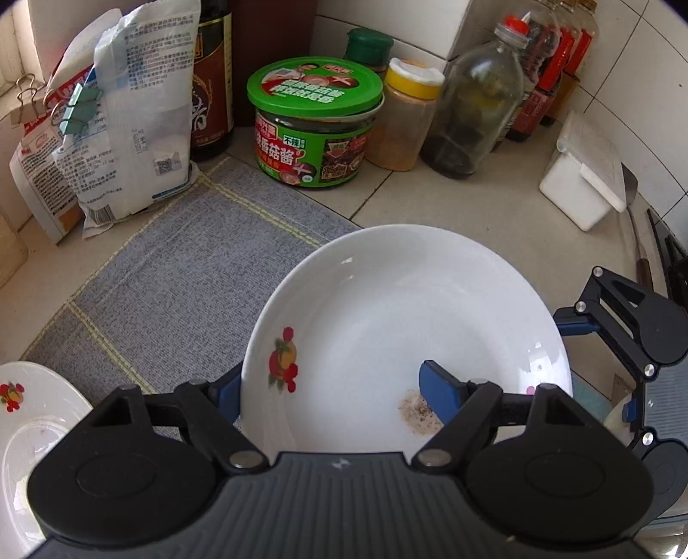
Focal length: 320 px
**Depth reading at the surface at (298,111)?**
18.2 cm

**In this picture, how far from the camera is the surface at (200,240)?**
21.1 cm

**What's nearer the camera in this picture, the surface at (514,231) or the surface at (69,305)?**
the surface at (69,305)

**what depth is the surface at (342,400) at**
14.9 cm

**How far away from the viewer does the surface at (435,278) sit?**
17.4 cm

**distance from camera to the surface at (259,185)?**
24.5 cm

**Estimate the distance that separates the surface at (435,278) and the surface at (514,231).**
16.4 cm

